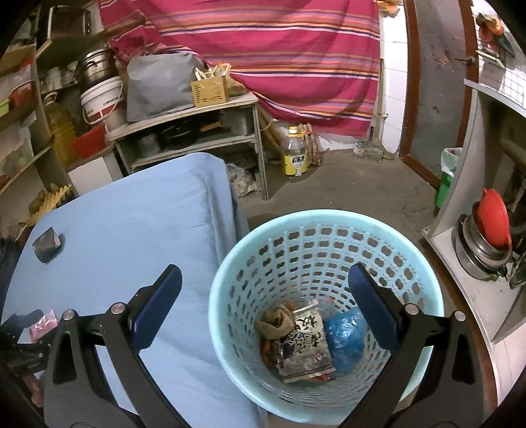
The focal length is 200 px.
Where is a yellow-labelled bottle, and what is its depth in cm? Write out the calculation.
Pixel: (295, 159)
Edges: (294, 126), (294, 181)
Apparent size = 181 - 126 = 55 px
Actual size: about 34.1 cm
Distance from the camera = focal length * actual size / apparent size = 200 * 34.1 / 55 = 124.0 cm
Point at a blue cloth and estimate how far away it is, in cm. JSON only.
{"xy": [174, 211], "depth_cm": 32.9}
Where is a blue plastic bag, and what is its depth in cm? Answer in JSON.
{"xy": [346, 329], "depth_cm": 24.3}
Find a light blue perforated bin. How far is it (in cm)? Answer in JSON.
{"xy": [300, 256], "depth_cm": 29.6}
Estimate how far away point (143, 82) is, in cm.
73.3
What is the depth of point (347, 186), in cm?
116.8
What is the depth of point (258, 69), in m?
1.026
